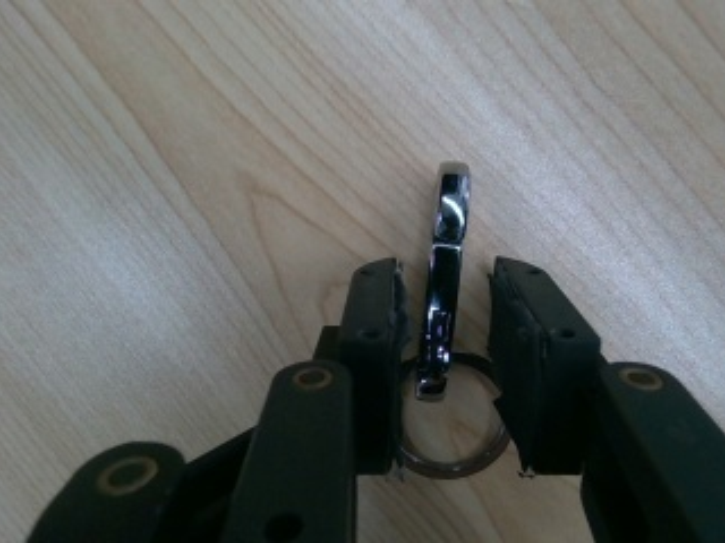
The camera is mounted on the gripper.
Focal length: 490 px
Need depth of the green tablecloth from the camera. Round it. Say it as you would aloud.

no green tablecloth visible

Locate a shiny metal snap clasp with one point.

x=447, y=204

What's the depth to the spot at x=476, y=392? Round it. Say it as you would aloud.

four inches

